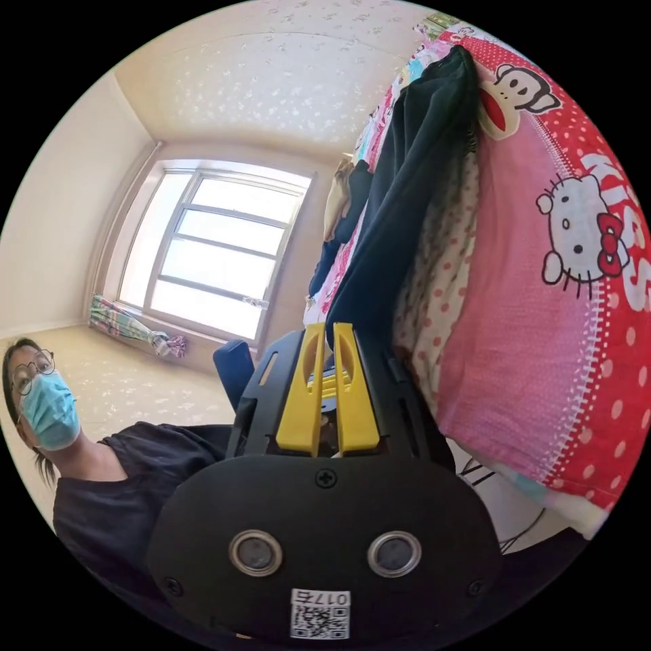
camera-to-surface at (220, 291) distance:
5.6 feet
measured depth of the surface at (213, 201):
5.2 feet
closest to lens, the surface at (357, 205) or the surface at (315, 189):
the surface at (357, 205)
depth to the surface at (334, 163):
5.6 feet
sensor-to-surface at (293, 312) distance:
5.6 feet
the surface at (261, 274) to the surface at (213, 201) straight line:
3.6 feet
the surface at (261, 274) observed depth:
5.8 feet
